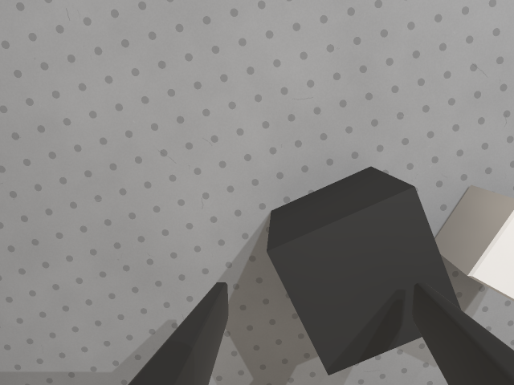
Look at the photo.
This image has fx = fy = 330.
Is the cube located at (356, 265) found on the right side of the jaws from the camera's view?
Yes.

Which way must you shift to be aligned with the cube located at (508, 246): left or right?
Right.

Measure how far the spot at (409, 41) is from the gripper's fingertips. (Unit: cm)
12.9 cm.

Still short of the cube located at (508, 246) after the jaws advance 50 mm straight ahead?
No.

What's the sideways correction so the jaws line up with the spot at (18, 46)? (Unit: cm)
Left 13.9 cm.

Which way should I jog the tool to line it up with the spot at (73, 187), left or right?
Left.

